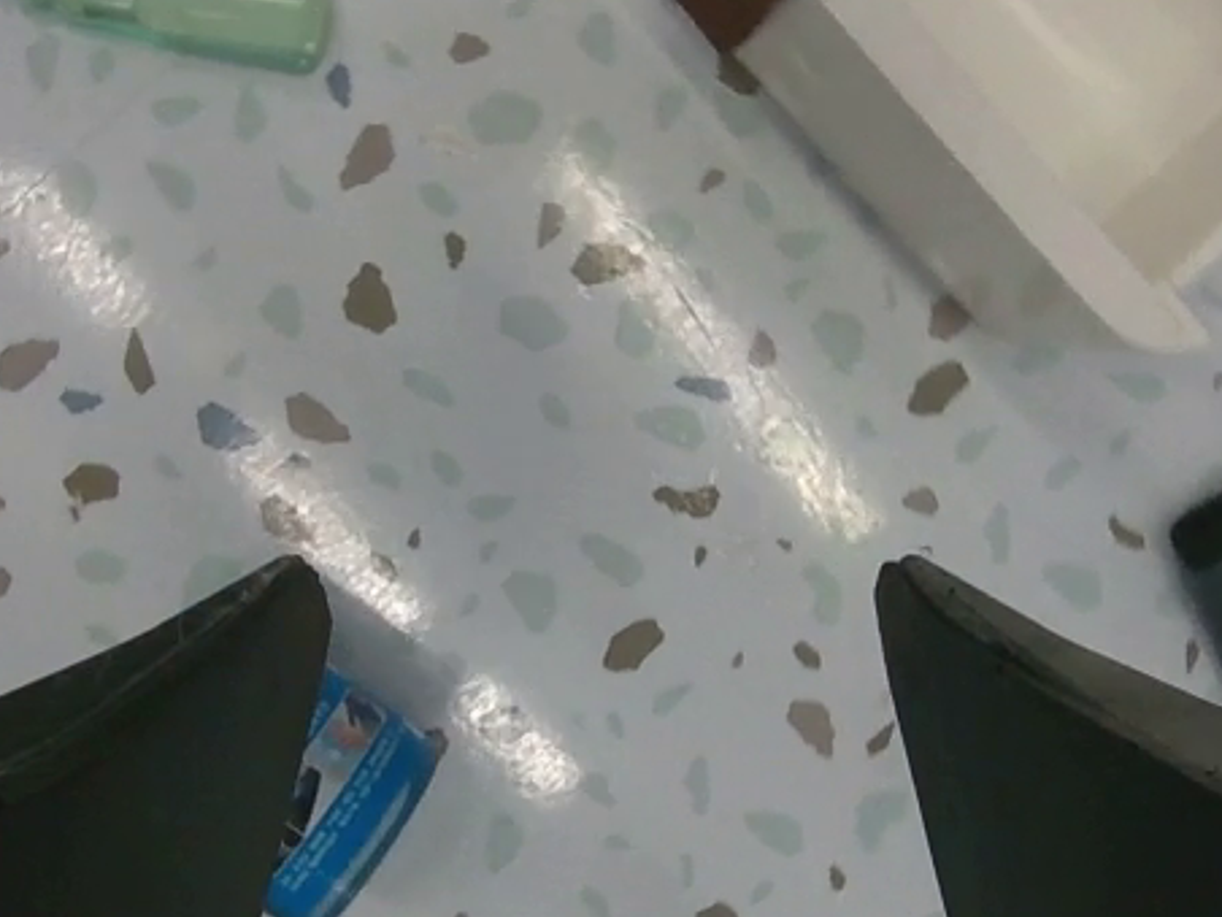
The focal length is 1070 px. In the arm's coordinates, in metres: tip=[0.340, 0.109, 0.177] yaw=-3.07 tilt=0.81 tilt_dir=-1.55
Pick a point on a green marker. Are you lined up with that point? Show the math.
Green marker: pixel (247, 14)
Spot straight below the gripper: (573, 473)
Gap right in the picture ≈ -0.089 m
Gap up in the picture ≈ 0.128 m
Picture right, in the arm's axes = (cos(yaw), sin(yaw)) = (cos(-3.07), sin(-3.07)) = (-0.997, -0.072)
Picture up, in the arm's axes = (-sin(yaw), cos(yaw)) = (0.072, -0.997)
Move = gap right * picture right + gap up * picture up = -0.089 * (-0.997, -0.072) + 0.128 * (0.072, -0.997) = (0.098, -0.121) m
Target = tip + move = (0.340, 0.109) + (0.098, -0.121) = (0.438, -0.012) m
Distance to move = sqrt(0.098^2 + (-0.121)^2) = 0.156 m
Lined up (within 0.02 m)? 0.156 >= 0.02, so no
